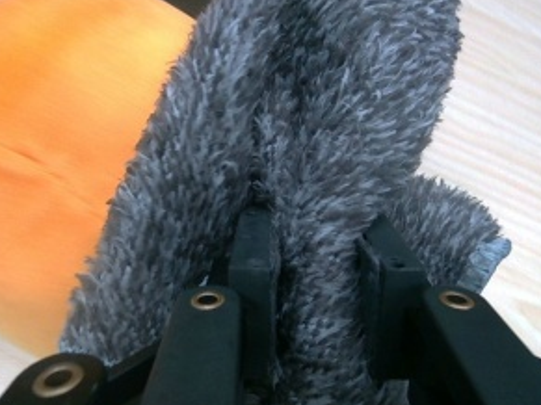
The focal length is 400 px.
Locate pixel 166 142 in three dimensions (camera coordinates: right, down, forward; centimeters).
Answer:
(-2.3, -1.3, 8.9)

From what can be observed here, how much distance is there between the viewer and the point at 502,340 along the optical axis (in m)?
0.06

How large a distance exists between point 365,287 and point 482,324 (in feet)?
0.08

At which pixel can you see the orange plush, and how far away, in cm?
(0,173), 11.4 cm

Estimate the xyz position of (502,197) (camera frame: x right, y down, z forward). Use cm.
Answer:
(14.1, -0.3, 24.2)

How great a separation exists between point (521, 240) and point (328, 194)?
197mm

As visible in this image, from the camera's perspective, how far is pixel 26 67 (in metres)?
0.12

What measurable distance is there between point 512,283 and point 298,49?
194 mm

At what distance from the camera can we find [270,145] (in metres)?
0.09

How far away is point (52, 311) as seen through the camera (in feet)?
0.32

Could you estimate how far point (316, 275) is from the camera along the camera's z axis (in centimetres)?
8.6

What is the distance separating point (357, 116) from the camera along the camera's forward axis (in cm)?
8.7

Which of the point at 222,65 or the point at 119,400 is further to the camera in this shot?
the point at 222,65

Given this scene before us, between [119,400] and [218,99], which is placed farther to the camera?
[218,99]

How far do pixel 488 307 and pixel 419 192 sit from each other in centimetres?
4.7

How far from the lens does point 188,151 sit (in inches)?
3.51

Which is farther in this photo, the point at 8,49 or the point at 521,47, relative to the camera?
the point at 521,47

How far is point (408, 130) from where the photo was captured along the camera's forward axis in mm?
89
